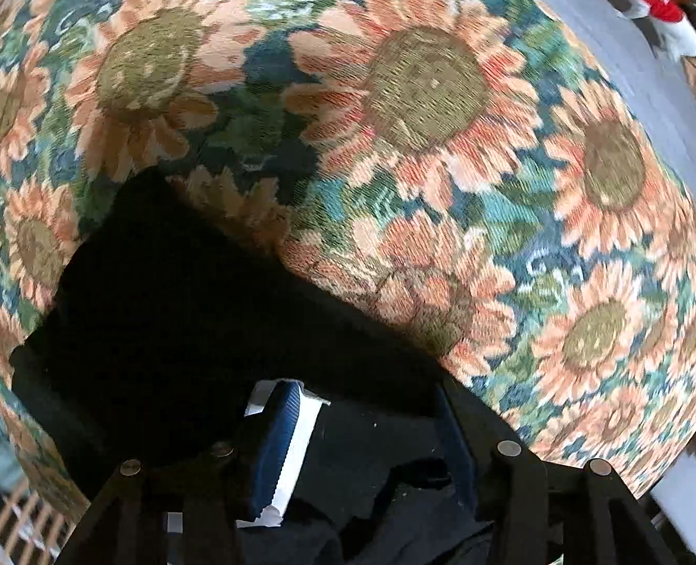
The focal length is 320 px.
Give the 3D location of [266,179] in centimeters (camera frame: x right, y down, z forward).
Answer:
(-2.7, -3.5, 10.1)

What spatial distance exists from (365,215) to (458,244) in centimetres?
3.4

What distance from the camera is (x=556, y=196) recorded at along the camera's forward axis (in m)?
0.10

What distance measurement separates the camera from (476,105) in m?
0.09

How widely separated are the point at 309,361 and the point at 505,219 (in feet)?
0.28

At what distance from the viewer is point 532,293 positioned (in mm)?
112

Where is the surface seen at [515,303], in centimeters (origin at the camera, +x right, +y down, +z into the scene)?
(6.5, 0.7, 11.3)

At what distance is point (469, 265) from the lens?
10.8 cm

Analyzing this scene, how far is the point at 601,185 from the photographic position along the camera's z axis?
0.325 ft

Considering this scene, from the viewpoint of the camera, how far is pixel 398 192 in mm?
102

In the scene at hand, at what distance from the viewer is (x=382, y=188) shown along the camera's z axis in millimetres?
102

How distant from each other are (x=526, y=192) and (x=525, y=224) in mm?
12

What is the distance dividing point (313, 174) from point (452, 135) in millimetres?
48

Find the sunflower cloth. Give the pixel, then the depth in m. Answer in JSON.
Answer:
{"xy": [422, 103], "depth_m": 0.092}

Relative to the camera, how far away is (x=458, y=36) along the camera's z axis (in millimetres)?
82

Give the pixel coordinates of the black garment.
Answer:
[176,321]
